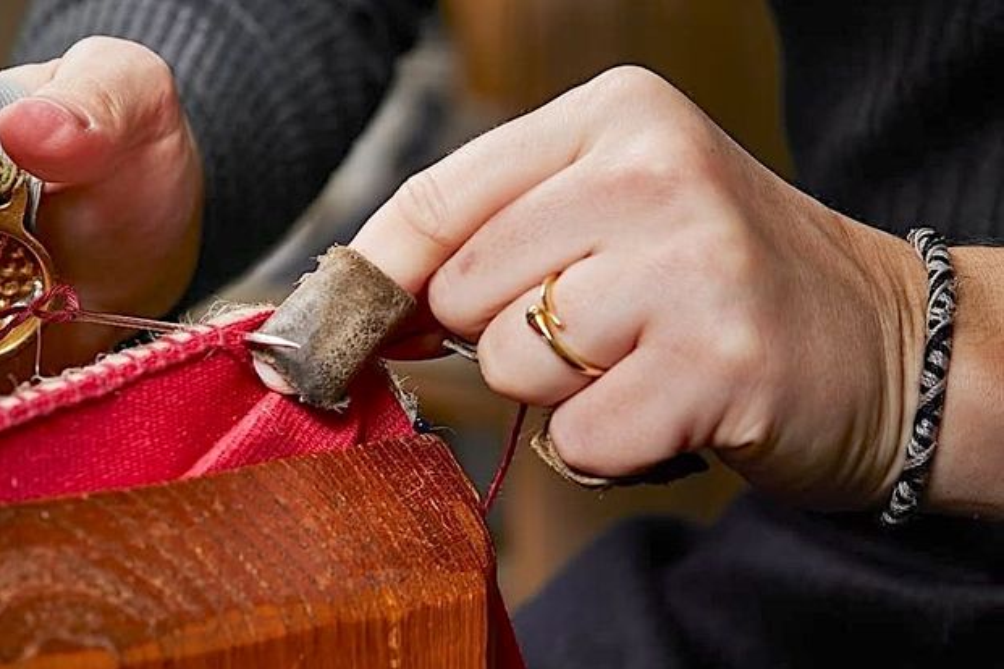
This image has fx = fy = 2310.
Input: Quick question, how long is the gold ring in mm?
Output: 20
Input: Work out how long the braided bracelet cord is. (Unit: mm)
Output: 60
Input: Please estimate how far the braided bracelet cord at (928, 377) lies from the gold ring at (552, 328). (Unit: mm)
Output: 88
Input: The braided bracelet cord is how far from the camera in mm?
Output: 479
